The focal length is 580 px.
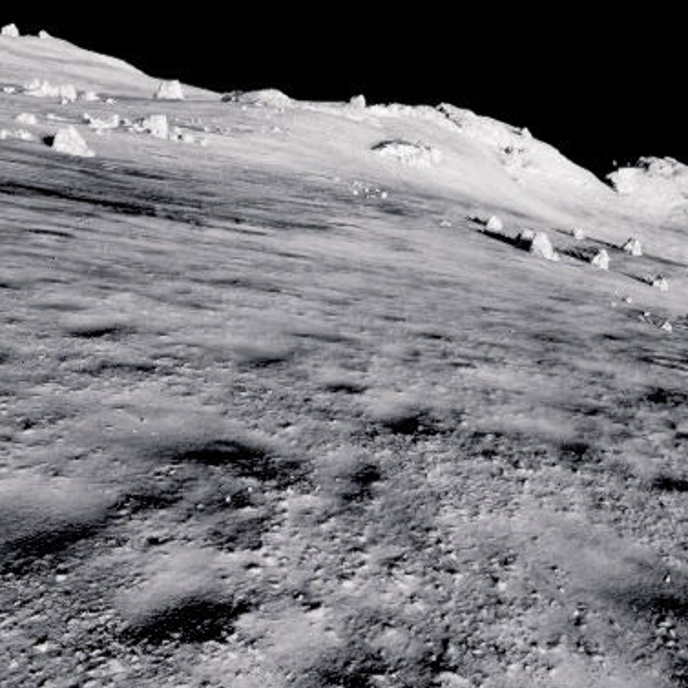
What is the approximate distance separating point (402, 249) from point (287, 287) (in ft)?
34.8

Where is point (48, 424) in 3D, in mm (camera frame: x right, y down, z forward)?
(-2606, 670, 5497)

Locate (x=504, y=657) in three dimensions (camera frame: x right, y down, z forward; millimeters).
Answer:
(1059, 2005, 4021)

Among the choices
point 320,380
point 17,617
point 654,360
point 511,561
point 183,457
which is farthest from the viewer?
point 654,360

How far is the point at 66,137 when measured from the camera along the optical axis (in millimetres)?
27173

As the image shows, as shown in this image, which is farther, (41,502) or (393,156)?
(393,156)

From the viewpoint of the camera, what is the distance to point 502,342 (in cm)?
1156

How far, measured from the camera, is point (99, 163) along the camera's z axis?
26045mm

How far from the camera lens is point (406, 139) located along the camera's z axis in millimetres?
75629

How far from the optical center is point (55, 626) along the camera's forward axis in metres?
3.60

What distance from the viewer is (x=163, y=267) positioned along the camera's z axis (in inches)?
454

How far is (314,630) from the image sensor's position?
393 centimetres

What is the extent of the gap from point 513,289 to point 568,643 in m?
15.3

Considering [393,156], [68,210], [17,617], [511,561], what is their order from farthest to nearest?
[393,156], [68,210], [511,561], [17,617]

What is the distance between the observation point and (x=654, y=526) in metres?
6.02

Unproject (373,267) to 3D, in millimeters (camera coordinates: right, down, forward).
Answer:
(874, -2271, 16605)

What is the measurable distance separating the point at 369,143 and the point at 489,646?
232ft

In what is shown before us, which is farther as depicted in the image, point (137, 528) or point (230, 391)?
point (230, 391)

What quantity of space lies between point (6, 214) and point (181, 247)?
3702 millimetres

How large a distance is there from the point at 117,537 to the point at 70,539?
29 centimetres

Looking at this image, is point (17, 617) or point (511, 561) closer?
point (17, 617)

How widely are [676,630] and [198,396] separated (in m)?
4.85

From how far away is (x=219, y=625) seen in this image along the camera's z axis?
3.83 metres
